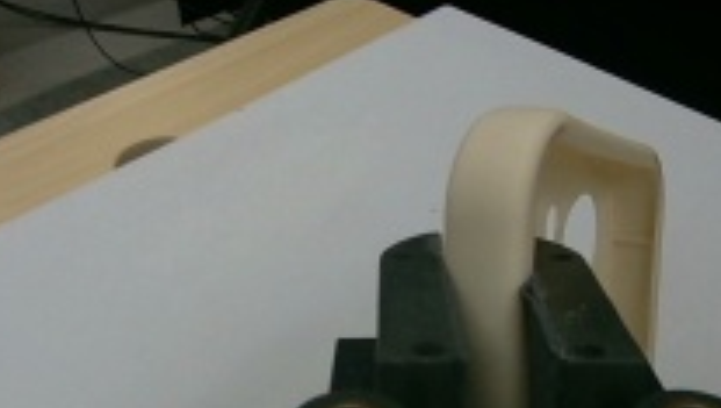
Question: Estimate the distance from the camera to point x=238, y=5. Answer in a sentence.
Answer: Point x=238, y=5 sits about 156.0 cm away.

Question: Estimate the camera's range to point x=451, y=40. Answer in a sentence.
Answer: It's 51.5 cm away.

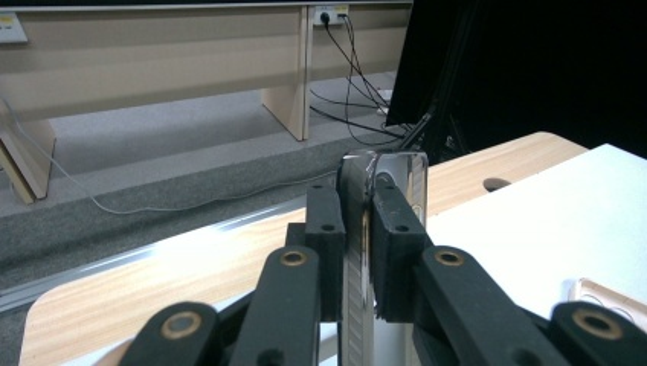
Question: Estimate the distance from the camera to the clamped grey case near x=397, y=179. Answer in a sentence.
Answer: The clamped grey case near x=397, y=179 sits about 11.8 cm away.

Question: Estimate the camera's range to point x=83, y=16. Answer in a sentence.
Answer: It's 109.8 cm away.

